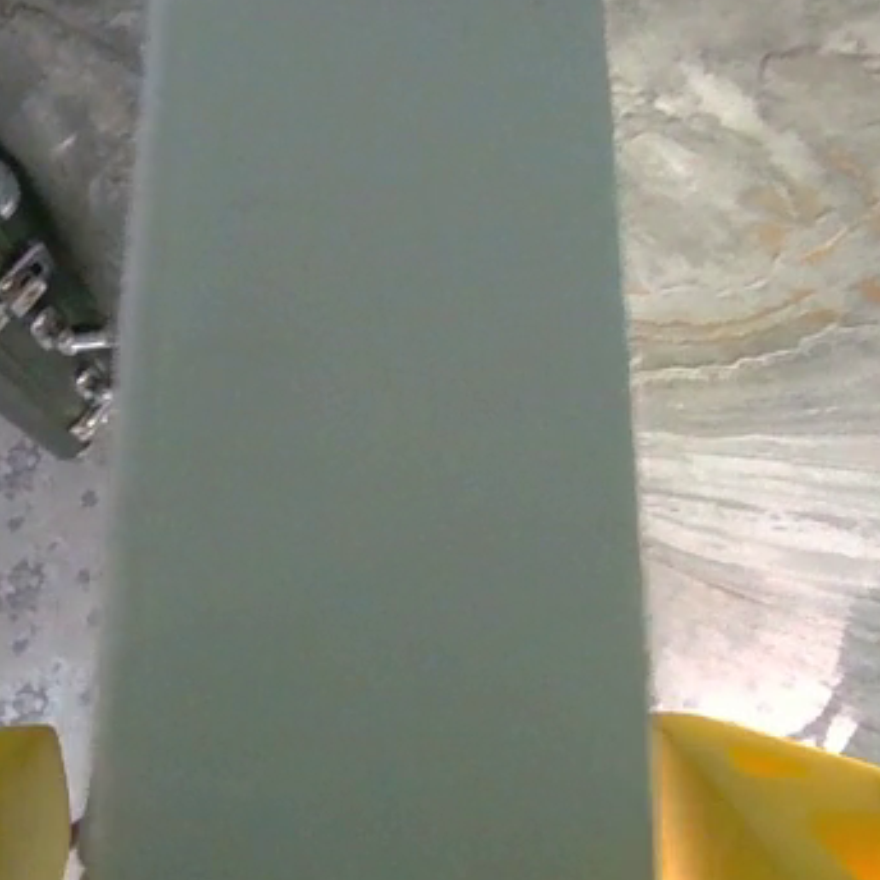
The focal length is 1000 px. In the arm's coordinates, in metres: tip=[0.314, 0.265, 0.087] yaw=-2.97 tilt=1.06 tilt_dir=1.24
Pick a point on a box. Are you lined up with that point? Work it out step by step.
Box: at (374, 413)
Spot straight below the gripper: (768, 219)
Offset right in the picture ≈ -0.016 m
Offset up in the picture ≈ 0.027 m, ignoring height (the point only appears below the landing spot because of the viewpoint)
Picture right, in the arm's axes = (cos(yaw), sin(yaw)) = (cos(-2.97), sin(-2.97)) = (-0.985, -0.171)
Picture up, in the arm's axes = (-sin(yaw), cos(yaw)) = (0.171, -0.985)
Move = offset right × picture right + offset up × picture up = -0.016 × (-0.985, -0.171) + 0.027 × (0.171, -0.985) = (0.020, -0.024) m
Target = tip + move = (0.314, 0.265) + (0.020, -0.024) = (0.334, 0.241) m
Length of the move = √(0.020² + (-0.024)²) = 0.031 m
Lined up (within 0.02 m)? 0.031 ≥ 0.02, so no
